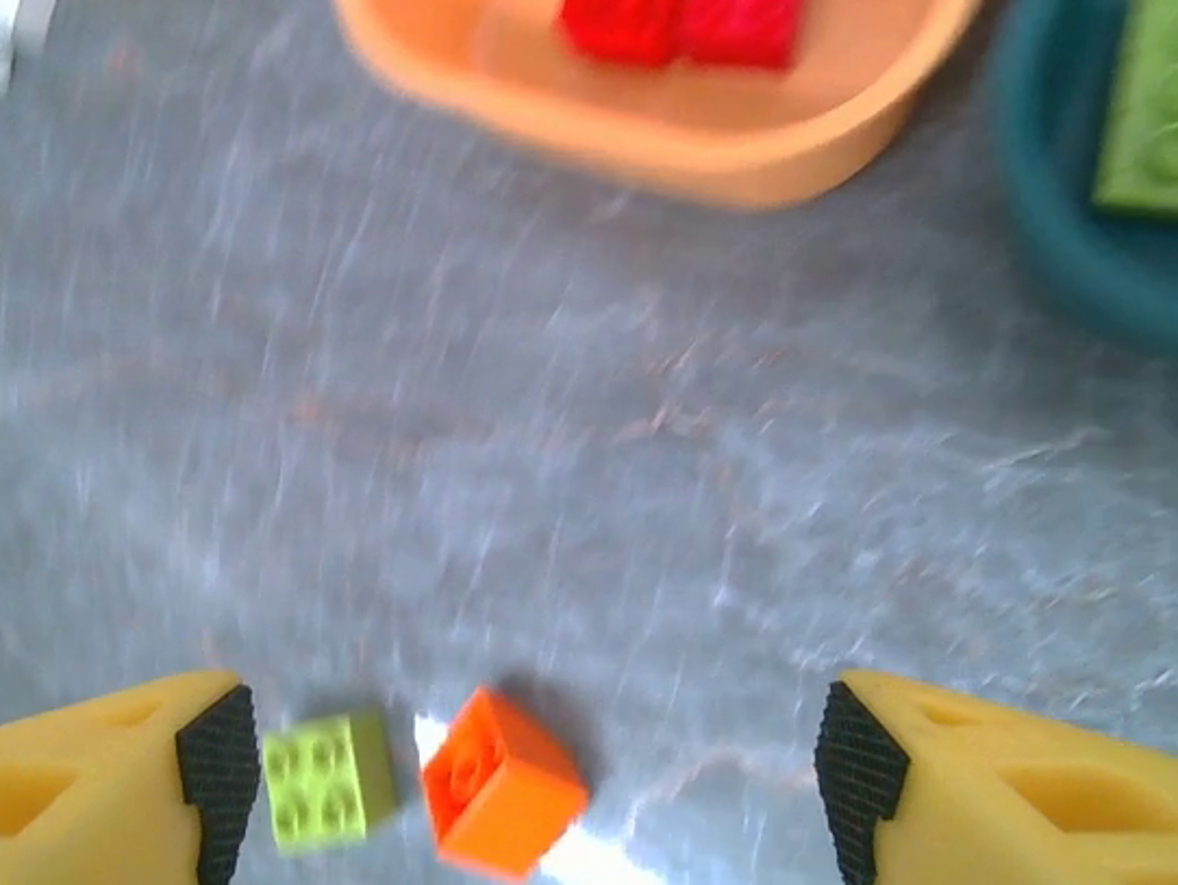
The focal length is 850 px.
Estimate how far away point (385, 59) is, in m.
0.220
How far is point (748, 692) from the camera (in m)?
0.229
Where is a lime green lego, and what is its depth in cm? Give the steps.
Position in the image: (329, 768)
Edges: (319, 721), (339, 841)
Size in the image = √((339 − 319)² + (841 − 721)²) = 122 px
Actual size ≈ 3.4 cm
Depth = focal length × actual size ÷ size in the image = 850 × 3.4 ÷ 122 = 23.7 cm
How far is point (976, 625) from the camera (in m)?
0.213
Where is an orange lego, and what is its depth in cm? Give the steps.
Position in the image: (503, 788)
Edges: (445, 860), (545, 731)
Size in the image = √((545 − 445)² + (860 − 731)²) = 163 px
Actual size ≈ 4.2 cm
Depth = focal length × actual size ÷ size in the image = 850 × 4.2 ÷ 163 = 21.9 cm
